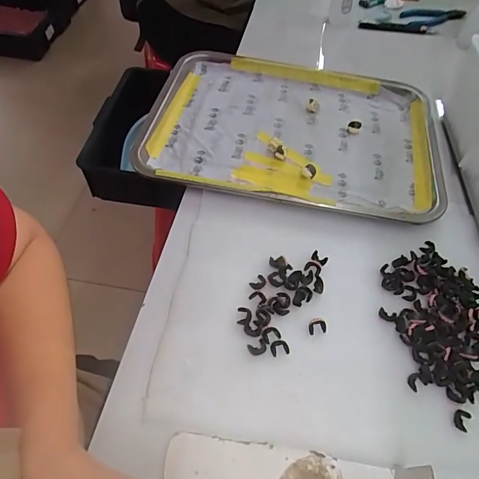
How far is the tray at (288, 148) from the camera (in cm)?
48.9
